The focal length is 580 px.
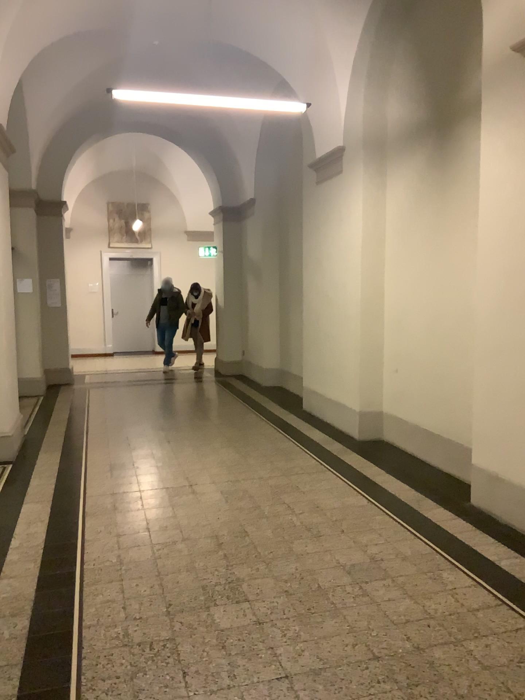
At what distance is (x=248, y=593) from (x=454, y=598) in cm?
103

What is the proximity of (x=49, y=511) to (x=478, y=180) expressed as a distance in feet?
12.3

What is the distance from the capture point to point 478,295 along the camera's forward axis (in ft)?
13.5

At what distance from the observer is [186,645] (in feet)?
8.39

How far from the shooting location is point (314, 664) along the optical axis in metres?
2.43

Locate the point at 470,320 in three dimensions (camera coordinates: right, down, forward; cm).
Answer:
(156, -17, 436)

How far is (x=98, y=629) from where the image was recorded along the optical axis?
2.68 metres

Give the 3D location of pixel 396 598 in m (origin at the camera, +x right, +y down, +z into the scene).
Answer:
(0.68, 1.28, 2.91)

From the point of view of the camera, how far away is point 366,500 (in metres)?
4.26

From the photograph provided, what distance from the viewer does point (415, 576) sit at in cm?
313

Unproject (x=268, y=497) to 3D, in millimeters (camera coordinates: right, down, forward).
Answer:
(49, 1150, 4316)

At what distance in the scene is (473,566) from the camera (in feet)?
10.7

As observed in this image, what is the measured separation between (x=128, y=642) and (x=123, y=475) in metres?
2.22

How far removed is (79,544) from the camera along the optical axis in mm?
3547

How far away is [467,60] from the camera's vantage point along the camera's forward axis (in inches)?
184

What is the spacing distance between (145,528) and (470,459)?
2.37m

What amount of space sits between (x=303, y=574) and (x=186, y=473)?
1.87m
